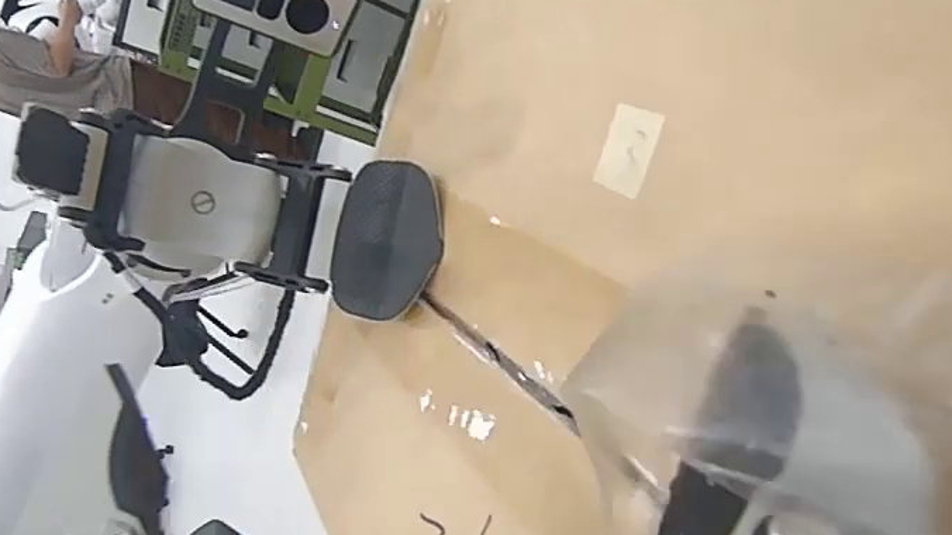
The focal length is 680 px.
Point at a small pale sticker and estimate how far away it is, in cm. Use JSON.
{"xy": [637, 128], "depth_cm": 16.1}
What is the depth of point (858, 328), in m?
0.104
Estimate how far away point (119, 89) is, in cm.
222.1
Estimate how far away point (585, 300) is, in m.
0.173
